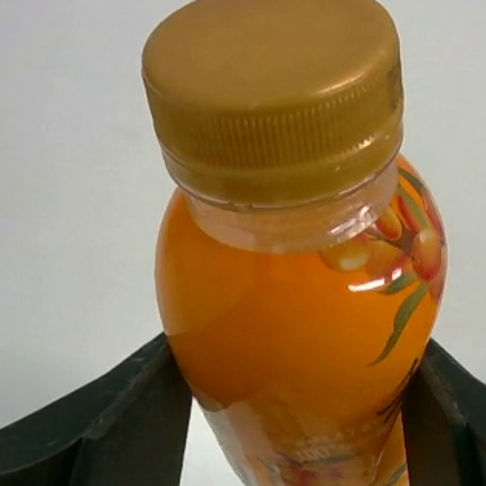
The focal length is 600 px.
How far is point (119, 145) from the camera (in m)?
0.51
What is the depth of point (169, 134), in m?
0.08
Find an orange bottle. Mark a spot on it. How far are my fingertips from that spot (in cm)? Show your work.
Where the fingertips would meet: at (295, 342), depth ≈ 14.9 cm
Orange bottle: at (300, 271), depth ≈ 9.5 cm
Ahead = object depth − fingertip depth = 9.5 − 14.9 = -5.4 cm
Right of the fingertips ≈ 0.3 cm
Down from the fingertips ≈ -1.7 cm
Straight-line distance = √(ahead² + right² + down²) = √((-5.4)² + 0.3² + (-1.7)²) = 5.7 cm
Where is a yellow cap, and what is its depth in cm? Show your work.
Pixel: (272, 79)
Edge pixels: (150, 104), (400, 83)
Apparent span = √((400 − 150)² + (104 − 83)²) = 251 px
Actual span ≈ 3.5 cm
Distance from the camera = focal length × actual span / apparent span = 600 × 3.5 / 251 = 8.4 cm
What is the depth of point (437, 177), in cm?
62.6
